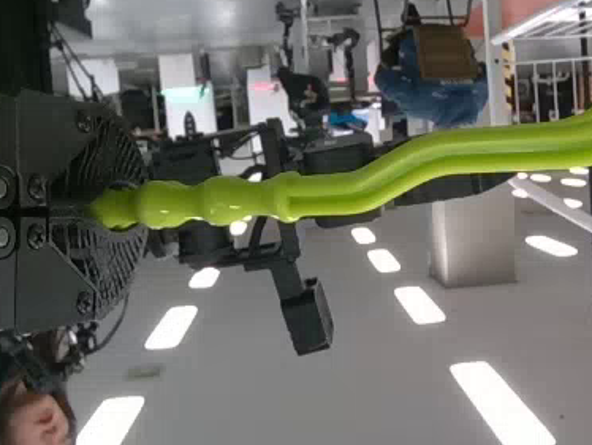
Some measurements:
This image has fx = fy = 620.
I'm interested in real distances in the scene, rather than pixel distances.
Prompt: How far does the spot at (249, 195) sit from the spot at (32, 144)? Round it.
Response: 6 cm

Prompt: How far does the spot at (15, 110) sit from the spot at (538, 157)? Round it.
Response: 13 cm

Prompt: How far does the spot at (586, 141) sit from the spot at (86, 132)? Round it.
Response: 14 cm

